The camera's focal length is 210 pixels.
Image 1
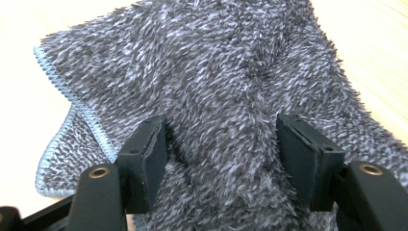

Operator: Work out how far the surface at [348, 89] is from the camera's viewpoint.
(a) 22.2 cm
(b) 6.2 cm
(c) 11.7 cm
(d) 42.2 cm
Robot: c
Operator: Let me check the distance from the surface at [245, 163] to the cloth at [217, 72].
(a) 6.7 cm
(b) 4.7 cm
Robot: b
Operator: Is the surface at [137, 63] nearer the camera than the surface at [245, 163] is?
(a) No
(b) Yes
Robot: a
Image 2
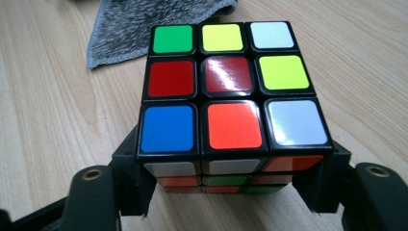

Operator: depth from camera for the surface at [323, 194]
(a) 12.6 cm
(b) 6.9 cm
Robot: b
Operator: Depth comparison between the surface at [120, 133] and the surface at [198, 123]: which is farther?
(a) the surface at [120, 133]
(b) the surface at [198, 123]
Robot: a
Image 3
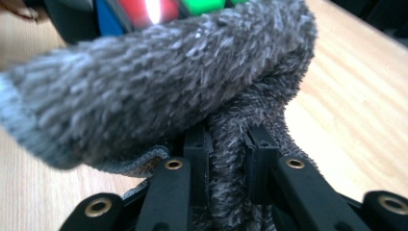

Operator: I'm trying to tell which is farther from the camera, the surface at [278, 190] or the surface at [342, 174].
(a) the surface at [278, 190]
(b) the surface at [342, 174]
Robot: b
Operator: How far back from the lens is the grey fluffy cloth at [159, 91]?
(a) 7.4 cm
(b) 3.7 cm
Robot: a
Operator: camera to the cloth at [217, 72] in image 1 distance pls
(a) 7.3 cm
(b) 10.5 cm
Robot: b
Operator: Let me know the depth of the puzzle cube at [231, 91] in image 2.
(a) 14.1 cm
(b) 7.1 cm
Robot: b
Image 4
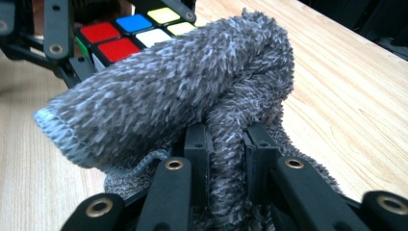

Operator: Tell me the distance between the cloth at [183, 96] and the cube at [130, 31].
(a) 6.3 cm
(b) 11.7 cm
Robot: a
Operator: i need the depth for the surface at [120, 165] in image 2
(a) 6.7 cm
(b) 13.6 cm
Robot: a
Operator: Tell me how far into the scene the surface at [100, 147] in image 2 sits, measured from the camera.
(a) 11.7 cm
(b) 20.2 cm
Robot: a
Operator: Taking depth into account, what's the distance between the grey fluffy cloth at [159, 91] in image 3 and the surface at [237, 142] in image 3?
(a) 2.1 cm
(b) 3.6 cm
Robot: b
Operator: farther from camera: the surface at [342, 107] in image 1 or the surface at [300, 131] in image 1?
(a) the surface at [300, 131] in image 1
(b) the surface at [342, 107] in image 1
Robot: b
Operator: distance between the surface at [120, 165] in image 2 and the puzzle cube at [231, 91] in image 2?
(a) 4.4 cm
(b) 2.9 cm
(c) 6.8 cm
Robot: a
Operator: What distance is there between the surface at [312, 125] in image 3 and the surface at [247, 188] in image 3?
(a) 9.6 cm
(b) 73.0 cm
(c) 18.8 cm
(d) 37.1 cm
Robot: c
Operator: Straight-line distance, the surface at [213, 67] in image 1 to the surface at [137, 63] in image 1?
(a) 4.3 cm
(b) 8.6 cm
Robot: a
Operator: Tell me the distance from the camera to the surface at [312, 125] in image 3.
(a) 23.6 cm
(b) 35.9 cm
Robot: a
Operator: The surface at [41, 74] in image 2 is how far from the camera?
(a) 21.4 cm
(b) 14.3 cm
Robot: b
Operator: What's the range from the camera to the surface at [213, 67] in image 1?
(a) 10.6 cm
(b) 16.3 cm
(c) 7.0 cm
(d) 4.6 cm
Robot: a
